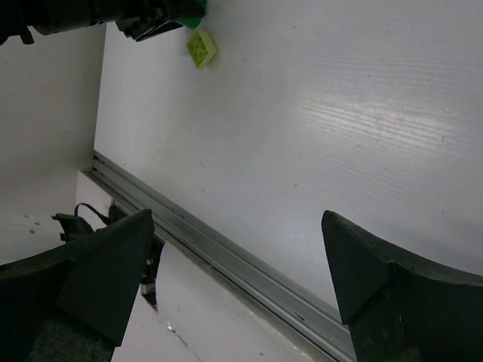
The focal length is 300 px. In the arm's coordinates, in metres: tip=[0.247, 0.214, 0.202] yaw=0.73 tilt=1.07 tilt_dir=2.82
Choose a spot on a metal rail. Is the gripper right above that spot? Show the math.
Metal rail: at (300, 311)
Spot straight below the gripper: (371, 198)
Error right in the picture ~ -0.084 m
Error up in the picture ~ -0.138 m
Picture right, in the arm's axes = (cos(yaw), sin(yaw)) = (cos(0.73), sin(0.73)) = (0.745, 0.667)
Picture up, in the arm's axes = (-sin(yaw), cos(yaw)) = (-0.667, 0.745)
Move = error right * picture right + error up * picture up = -0.084 * (0.745, 0.667) + (-0.138) * (-0.667, 0.745) = (0.029, -0.159) m
Target = tip + move = (0.247, 0.214) + (0.029, -0.159) = (0.276, 0.055) m
Distance to move = sqrt(0.029**2 + (-0.159)**2) = 0.162 m
Lined up (within 0.02 m)? 0.162 >= 0.02, so no
